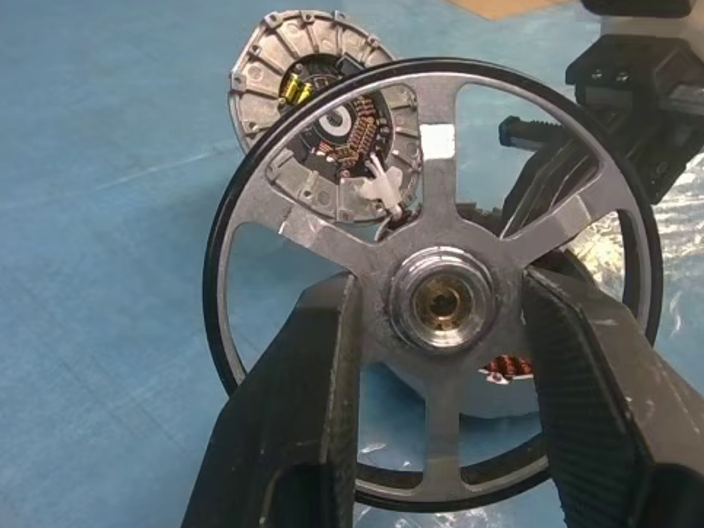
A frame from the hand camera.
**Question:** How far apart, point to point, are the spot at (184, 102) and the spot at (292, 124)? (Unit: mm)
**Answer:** around 257 mm

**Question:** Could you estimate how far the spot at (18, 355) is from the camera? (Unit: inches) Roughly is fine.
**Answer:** around 8 in

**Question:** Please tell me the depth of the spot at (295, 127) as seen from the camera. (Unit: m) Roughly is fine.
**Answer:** around 0.10 m

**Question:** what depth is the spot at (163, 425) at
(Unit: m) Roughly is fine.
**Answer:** around 0.18 m

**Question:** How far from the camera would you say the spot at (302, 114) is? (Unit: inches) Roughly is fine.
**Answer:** around 4 in

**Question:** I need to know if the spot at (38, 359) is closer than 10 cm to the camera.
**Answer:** no

